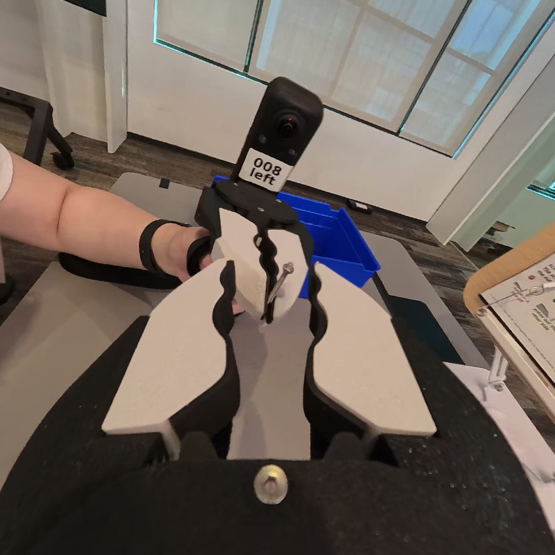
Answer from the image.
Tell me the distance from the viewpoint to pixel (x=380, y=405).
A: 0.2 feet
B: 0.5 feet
A: 0.2 feet
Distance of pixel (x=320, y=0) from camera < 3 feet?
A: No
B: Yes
A: No
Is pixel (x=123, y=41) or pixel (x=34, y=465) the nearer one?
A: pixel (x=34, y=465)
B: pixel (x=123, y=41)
A: pixel (x=34, y=465)
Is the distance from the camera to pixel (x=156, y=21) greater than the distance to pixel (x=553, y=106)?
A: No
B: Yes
A: No
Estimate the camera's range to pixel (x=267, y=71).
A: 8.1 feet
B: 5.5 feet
A: 8.1 feet
